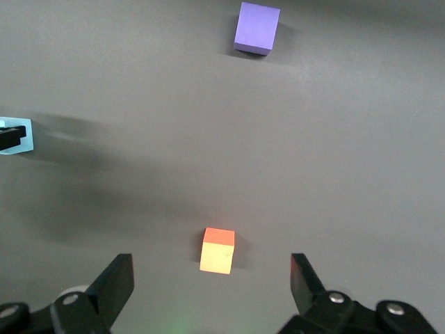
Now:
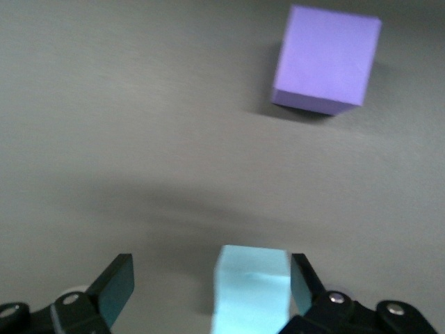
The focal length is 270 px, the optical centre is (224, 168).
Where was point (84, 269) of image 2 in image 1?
[137, 144]
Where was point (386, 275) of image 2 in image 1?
[292, 138]
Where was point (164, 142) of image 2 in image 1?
[178, 72]
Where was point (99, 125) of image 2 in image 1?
[141, 63]
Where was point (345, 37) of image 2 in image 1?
[265, 17]
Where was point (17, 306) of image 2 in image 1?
on the gripper
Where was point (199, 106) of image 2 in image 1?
[196, 51]
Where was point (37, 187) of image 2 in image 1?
[108, 99]
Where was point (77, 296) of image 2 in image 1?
on the gripper
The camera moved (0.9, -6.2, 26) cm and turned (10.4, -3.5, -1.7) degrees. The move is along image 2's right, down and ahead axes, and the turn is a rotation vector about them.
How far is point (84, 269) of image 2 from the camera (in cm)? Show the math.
Match in image 1: (137, 144)
Lens distortion: small
Corrected for the turn = (137, 144) rotated by (-10.4, 3.5, 1.7) degrees = (155, 191)
Shift in y = 191 − 269 = -78 px
Pixels from centre = 191 − 168 = 23 px
Depth = (focal length × move down − pixels from centre × move ahead) / shift = (270 × (-6.2) − 23 × 26) / (-78) = (-1674 − 598) / (-78) = -2272 / (-78) = 29.1 cm
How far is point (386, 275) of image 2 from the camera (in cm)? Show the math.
Match in image 1: (292, 138)
Lens distortion: small
Corrected for the turn = (292, 138) rotated by (-10.4, 3.5, 1.7) degrees = (310, 189)
Shift in y = 189 − 275 = -86 px
Pixels from centre = 189 − 168 = 21 px
Depth = (focal length × move down − pixels from centre × move ahead) / shift = (270 × (-6.2) − 21 × 26) / (-86) = (-1674 − 546) / (-86) = -2220 / (-86) = 25.8 cm
